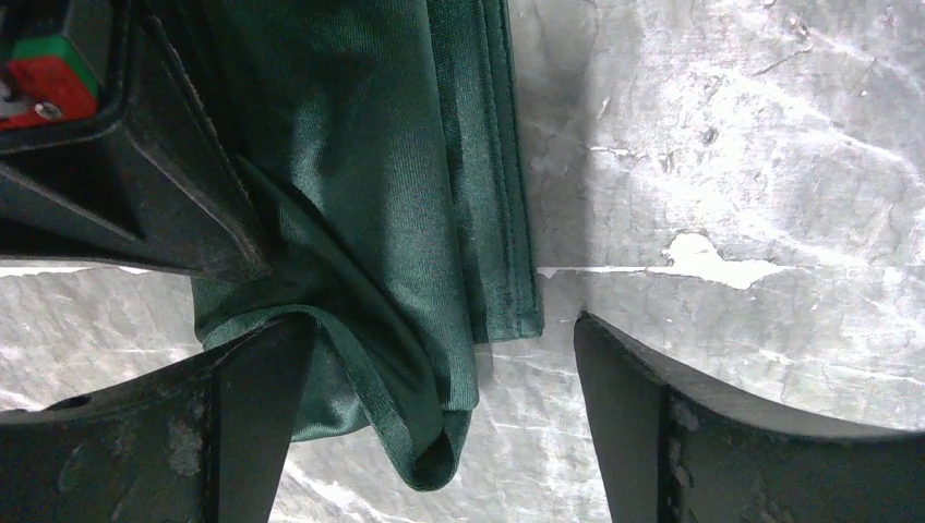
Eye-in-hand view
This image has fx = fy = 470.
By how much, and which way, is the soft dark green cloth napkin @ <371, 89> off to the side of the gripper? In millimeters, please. left by 17 mm
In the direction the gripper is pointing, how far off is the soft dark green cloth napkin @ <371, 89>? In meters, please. approx. 0.031 m
